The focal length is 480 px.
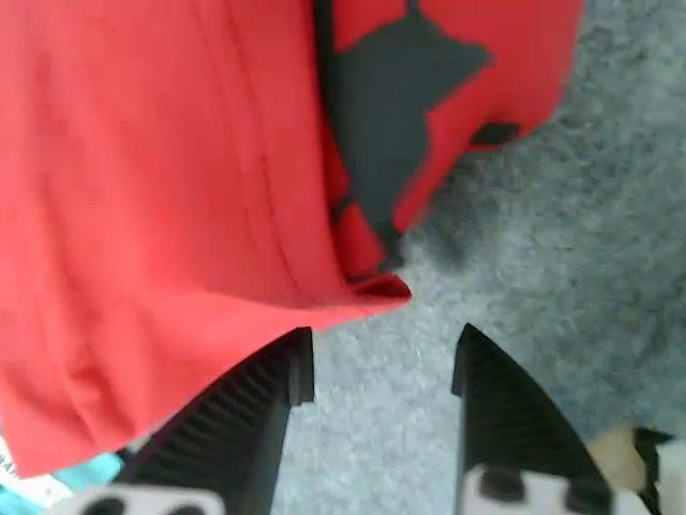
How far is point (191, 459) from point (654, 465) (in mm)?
150

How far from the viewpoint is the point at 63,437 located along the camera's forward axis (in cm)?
15.6

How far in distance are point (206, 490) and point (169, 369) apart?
0.079 m

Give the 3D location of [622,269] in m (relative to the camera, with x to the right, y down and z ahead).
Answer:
(0.081, 0.003, 0.140)

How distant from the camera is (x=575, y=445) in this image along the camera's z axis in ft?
0.280

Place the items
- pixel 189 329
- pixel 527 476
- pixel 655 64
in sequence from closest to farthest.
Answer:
1. pixel 527 476
2. pixel 655 64
3. pixel 189 329

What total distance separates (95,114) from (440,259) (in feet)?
0.345

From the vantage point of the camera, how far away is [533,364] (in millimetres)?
150

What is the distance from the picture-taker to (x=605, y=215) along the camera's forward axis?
0.136m

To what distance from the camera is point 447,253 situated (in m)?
0.142

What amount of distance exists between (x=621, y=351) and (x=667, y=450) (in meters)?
0.038

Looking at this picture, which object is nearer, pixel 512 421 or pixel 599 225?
pixel 512 421

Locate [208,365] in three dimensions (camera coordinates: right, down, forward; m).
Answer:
(-0.042, 0.034, 0.154)

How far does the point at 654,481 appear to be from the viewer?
157 mm

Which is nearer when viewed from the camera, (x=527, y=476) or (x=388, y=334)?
(x=527, y=476)

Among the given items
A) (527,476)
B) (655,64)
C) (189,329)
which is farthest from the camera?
(189,329)

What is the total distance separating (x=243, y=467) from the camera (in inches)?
3.29

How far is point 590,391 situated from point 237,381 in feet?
0.363

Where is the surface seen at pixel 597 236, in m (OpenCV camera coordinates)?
(0.073, -0.006, 0.137)

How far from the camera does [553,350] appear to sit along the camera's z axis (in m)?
0.149

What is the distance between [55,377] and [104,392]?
18 millimetres

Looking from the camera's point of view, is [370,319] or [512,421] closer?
[512,421]

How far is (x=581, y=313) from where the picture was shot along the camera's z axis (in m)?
0.145
